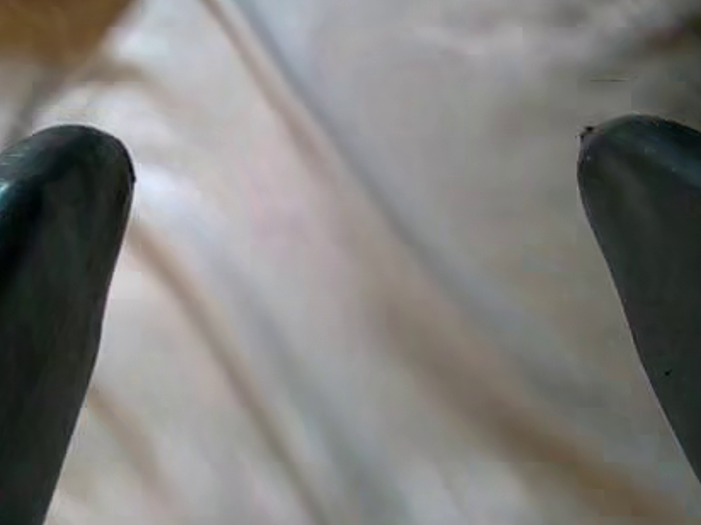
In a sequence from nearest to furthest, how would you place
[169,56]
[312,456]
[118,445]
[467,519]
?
[467,519], [312,456], [118,445], [169,56]

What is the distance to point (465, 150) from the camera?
279 millimetres

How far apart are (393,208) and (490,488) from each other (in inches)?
4.52

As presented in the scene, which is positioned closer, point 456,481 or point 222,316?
point 456,481

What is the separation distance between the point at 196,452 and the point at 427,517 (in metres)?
0.090

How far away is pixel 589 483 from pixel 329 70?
230 mm

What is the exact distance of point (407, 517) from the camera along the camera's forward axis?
20.8 cm

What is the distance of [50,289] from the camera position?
7.2cm

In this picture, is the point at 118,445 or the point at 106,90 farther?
the point at 106,90

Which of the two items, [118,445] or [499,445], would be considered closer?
[499,445]

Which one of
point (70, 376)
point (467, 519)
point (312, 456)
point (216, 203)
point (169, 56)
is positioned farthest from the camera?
point (169, 56)

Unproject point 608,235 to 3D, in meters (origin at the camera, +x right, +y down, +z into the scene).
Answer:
(0.036, -0.004, 0.096)

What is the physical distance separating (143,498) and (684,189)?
22.8 cm

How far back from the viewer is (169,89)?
387mm

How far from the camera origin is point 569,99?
0.272 metres

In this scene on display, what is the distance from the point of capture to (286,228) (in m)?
0.292

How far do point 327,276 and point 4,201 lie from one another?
0.668ft

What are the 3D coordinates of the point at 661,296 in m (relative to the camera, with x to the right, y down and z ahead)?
(0.037, 0.004, 0.083)

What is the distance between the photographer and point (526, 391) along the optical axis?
0.211 meters

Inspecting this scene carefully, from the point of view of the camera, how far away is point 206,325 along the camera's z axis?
0.278m

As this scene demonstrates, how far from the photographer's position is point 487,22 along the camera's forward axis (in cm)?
31.3

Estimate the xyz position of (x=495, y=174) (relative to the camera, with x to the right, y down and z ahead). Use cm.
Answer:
(5.7, -3.5, 26.7)

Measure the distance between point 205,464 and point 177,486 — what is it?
1.2 centimetres
